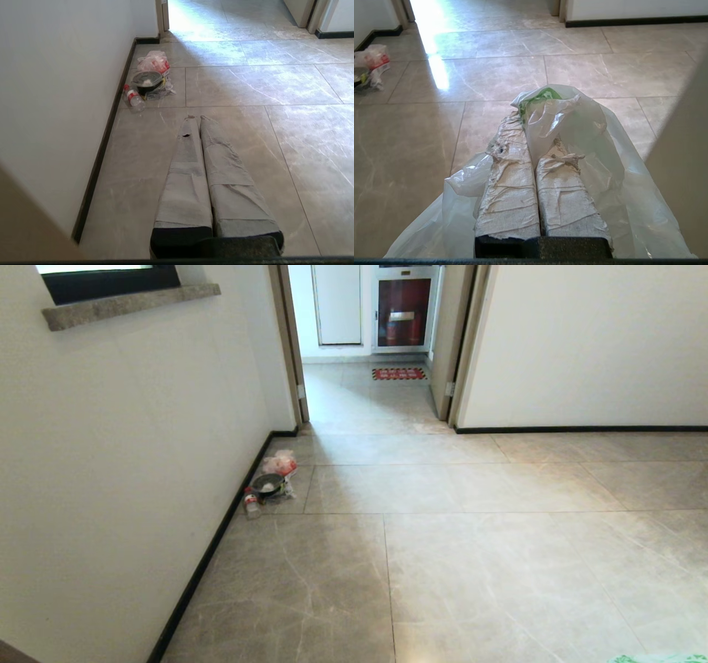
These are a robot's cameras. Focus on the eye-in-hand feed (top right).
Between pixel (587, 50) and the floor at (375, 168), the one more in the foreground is the floor at (375, 168).
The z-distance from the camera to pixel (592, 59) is 148 cm.
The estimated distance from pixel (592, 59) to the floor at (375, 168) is 125 cm.
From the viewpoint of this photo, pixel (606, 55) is 151 cm away.
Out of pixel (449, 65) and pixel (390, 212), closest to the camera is pixel (390, 212).
